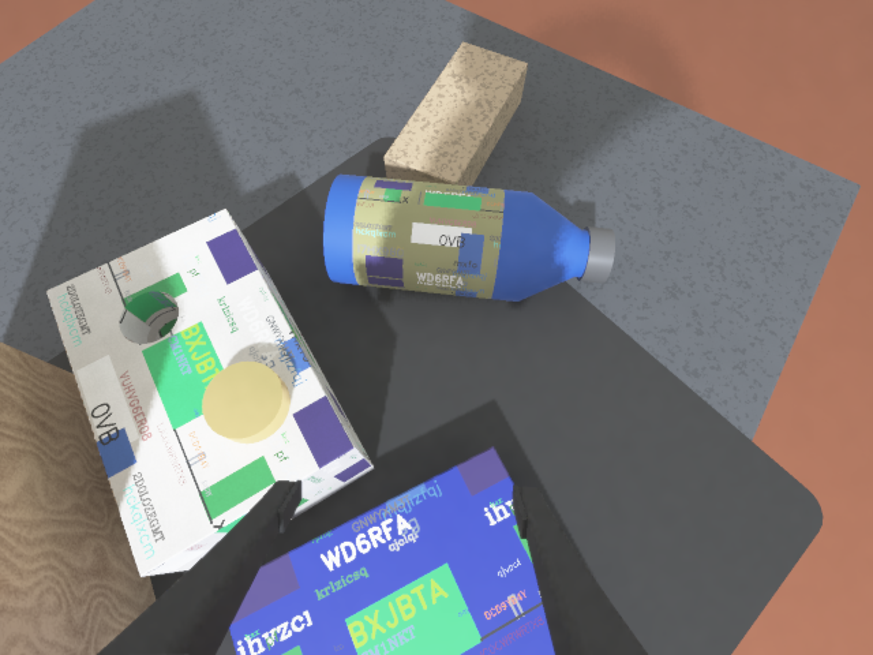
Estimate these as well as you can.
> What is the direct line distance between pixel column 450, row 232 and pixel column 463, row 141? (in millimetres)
88 mm
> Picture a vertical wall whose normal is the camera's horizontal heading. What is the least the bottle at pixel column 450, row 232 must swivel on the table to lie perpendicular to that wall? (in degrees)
83 degrees
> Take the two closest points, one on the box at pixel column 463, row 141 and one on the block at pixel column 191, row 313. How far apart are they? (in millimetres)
96 mm
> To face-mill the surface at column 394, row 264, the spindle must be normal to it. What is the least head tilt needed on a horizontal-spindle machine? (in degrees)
27 degrees
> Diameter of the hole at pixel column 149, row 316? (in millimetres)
26 mm
